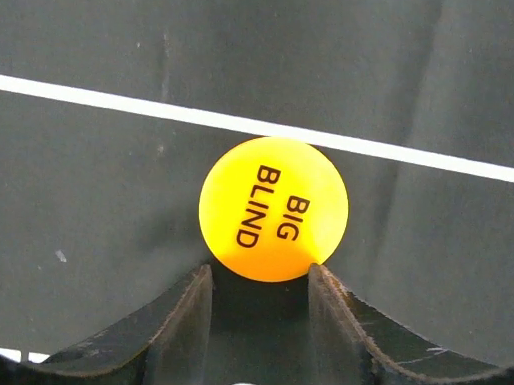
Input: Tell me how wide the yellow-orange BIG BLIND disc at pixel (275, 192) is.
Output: 4.8cm.
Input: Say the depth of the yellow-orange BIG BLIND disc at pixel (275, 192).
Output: 13.7cm.
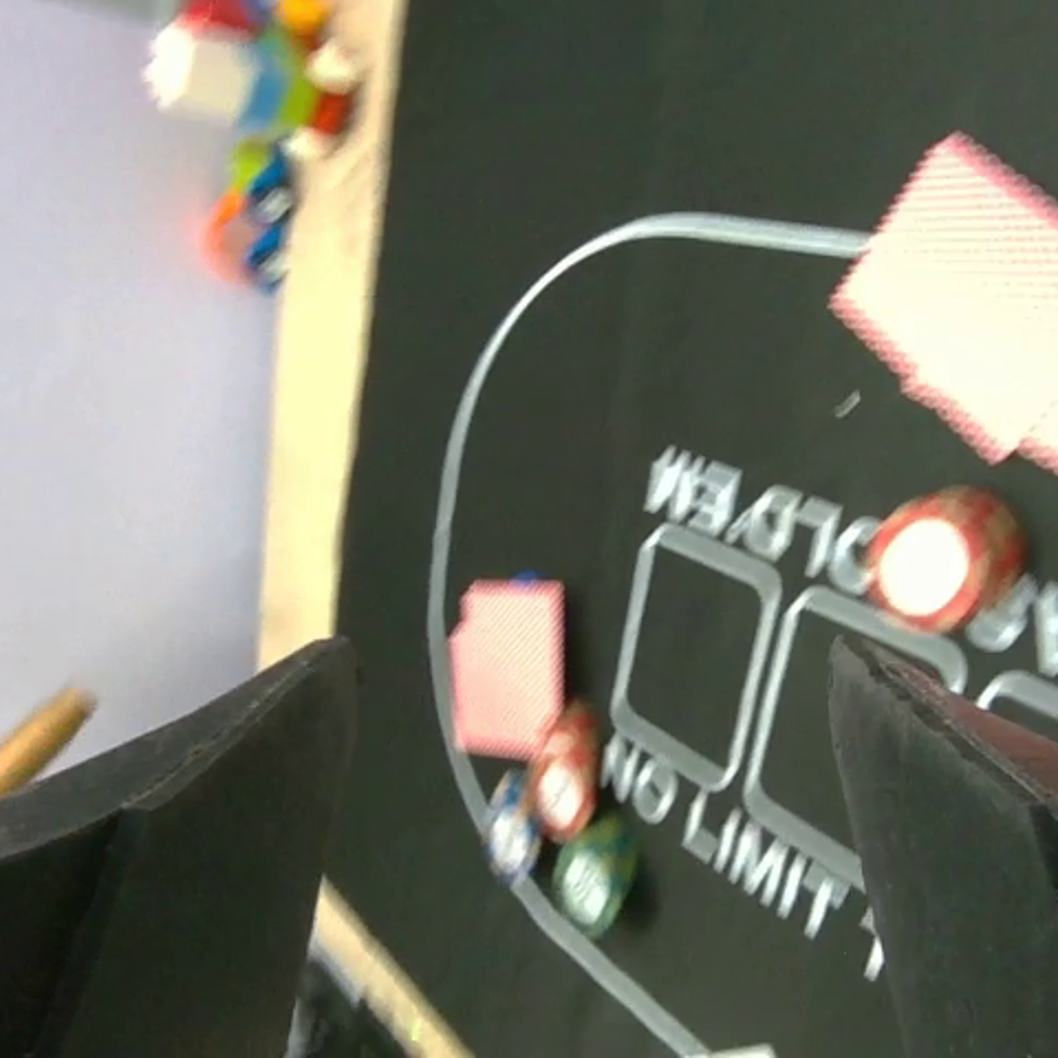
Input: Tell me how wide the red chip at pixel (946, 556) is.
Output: 4.9cm.
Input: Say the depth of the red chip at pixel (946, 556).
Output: 29.7cm.
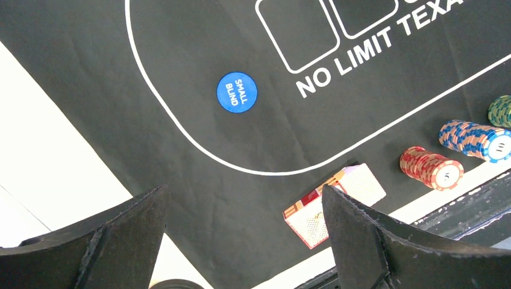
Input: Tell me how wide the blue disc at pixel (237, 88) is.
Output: 4.9cm.
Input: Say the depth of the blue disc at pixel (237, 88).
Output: 31.4cm.
